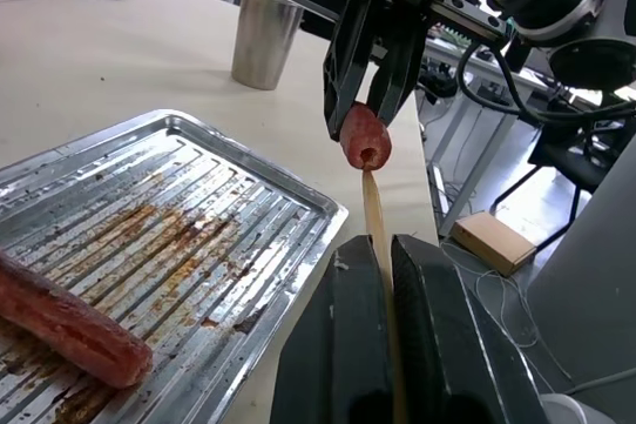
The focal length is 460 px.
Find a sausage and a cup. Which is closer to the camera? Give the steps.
Sausage: pixel (25, 297), depth ≈ 16.4 cm
Cup: pixel (270, 18), depth ≈ 42.8 cm
Compare the depths: 16.4 < 42.8
Answer: sausage
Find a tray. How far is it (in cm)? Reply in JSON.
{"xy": [183, 235], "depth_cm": 23.7}
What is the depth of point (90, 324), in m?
0.164
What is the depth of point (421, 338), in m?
0.064
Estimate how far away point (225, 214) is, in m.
0.264
